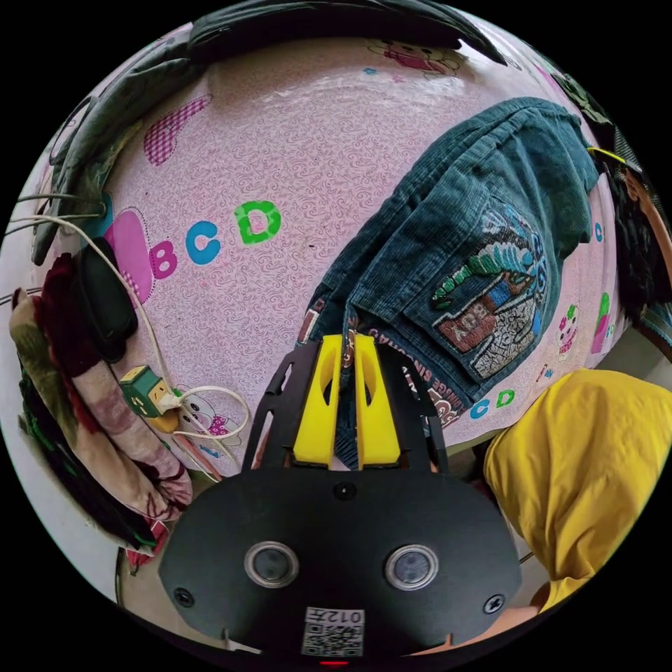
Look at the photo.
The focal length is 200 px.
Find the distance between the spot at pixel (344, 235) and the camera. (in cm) 15.2 cm.
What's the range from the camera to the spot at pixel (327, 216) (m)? 0.145 m.
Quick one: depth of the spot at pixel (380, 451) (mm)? 63 mm.
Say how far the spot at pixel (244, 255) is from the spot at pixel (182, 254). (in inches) 2.8 in.
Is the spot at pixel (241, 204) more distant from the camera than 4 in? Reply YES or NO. YES.
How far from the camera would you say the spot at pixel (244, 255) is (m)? 0.153 m.
